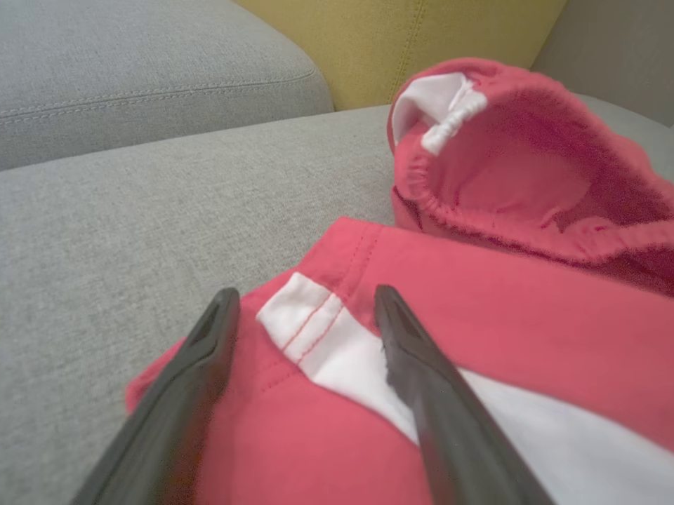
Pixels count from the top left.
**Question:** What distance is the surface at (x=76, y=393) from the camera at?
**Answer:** That's 83mm.

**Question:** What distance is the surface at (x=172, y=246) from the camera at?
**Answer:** That's 128mm.

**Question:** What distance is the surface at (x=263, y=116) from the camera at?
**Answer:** That's 394mm.

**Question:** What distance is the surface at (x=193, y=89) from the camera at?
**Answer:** That's 340mm.

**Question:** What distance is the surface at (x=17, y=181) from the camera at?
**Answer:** That's 146mm.

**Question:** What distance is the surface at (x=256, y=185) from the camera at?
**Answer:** That's 167mm.

